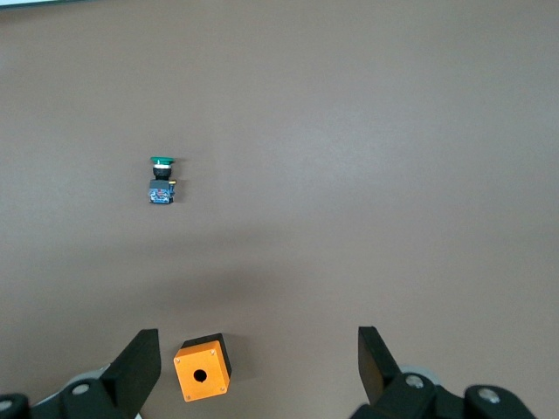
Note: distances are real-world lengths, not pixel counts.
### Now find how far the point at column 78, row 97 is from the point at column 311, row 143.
Roughly 41.0 cm in a straight line.

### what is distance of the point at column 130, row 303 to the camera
It's roughly 60.2 cm from the lens.

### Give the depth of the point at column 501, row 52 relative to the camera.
Depth: 56.9 cm.

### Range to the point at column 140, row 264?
About 59.7 cm from the camera.

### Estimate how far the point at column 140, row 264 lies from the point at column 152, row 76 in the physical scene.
Somewhere around 32.9 cm.

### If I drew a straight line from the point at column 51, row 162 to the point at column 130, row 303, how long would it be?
They're about 28.3 cm apart.

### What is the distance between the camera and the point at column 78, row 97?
Depth: 57.8 cm.

